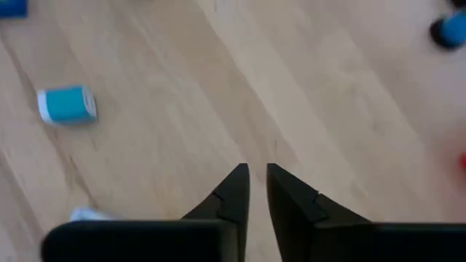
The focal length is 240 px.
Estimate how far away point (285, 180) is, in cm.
8.4
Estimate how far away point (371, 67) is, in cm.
28.0
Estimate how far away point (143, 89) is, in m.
0.238
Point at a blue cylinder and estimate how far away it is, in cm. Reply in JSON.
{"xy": [66, 103], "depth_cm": 19.9}
